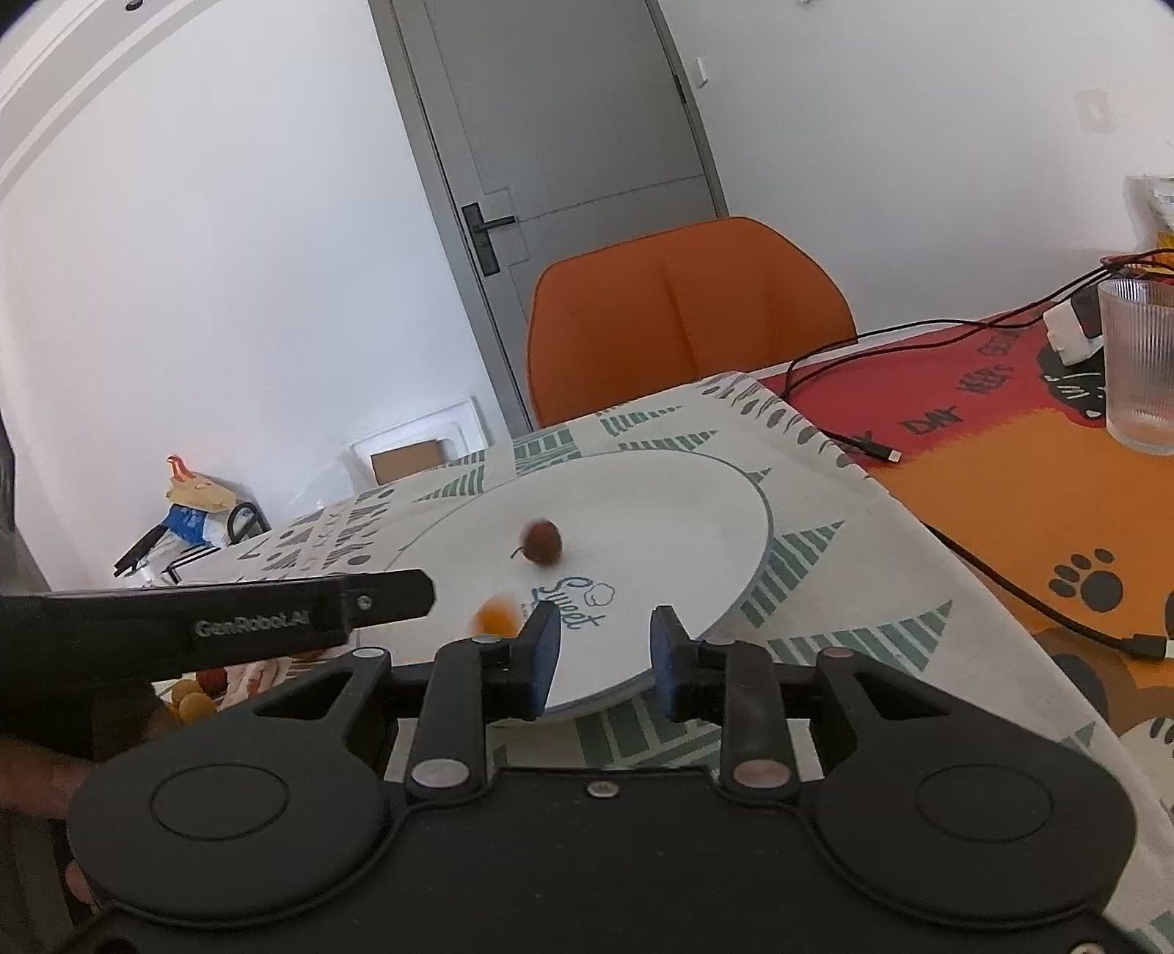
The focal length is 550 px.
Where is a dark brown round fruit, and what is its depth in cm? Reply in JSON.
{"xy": [540, 538], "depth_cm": 30.3}
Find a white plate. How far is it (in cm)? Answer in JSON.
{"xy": [658, 528], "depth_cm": 29.4}
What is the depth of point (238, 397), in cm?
158.2
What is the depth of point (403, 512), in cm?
45.0
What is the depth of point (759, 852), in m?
0.044
